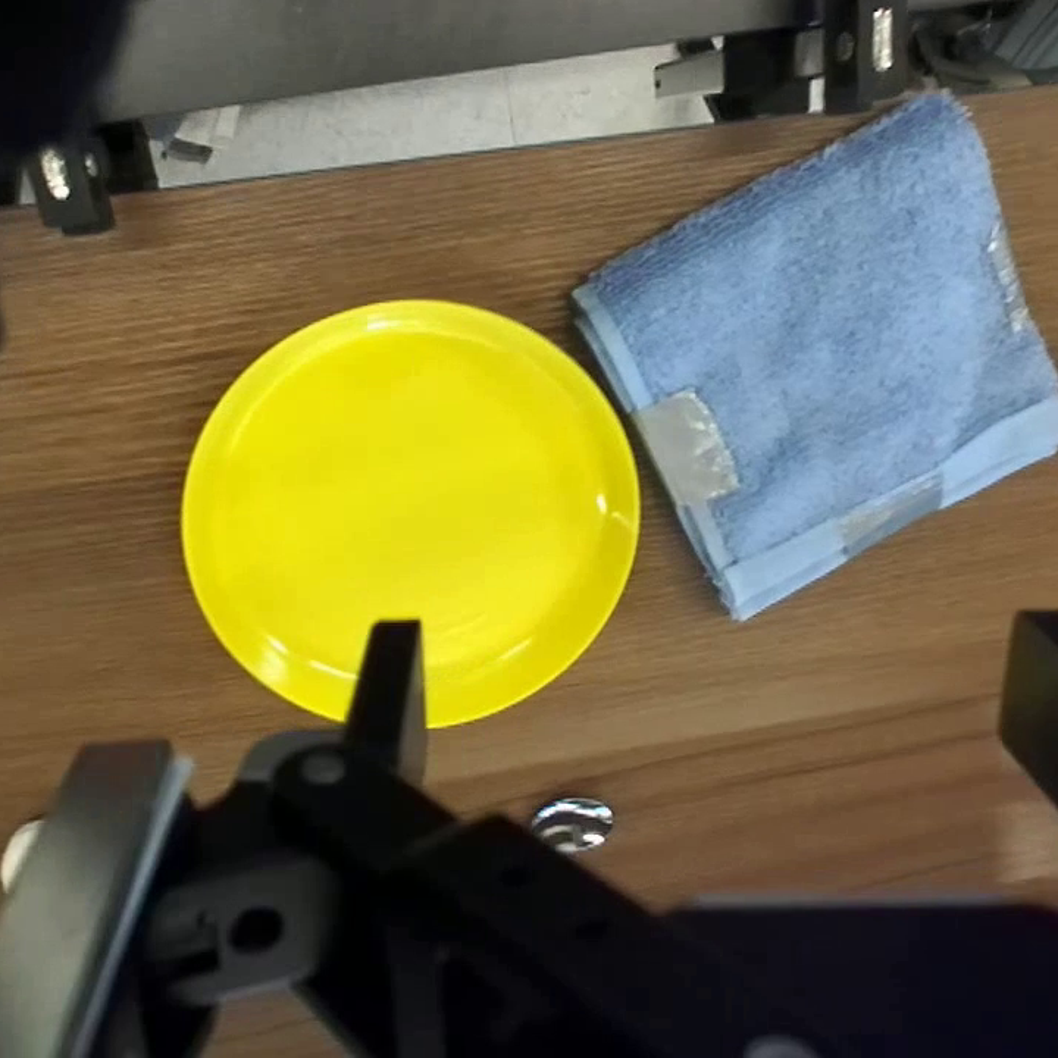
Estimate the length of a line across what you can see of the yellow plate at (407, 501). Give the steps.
Actual size: about 18.6 cm
Edges: (183, 496), (640, 529)
Size in the image = sqrt((640 - 183)^2 + (529 - 496)^2) = 458 px
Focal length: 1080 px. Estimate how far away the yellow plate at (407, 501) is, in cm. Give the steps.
Distance from the camera = focal length * actual size / size in the image = 1080 * 18.6 / 458 = 43.9 cm
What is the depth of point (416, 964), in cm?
9.5
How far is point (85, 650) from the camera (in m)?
0.446
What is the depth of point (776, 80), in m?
0.414
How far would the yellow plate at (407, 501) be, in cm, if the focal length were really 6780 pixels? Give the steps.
Distance from the camera = focal length * actual size / size in the image = 6780 * 18.6 / 458 = 275.3 cm
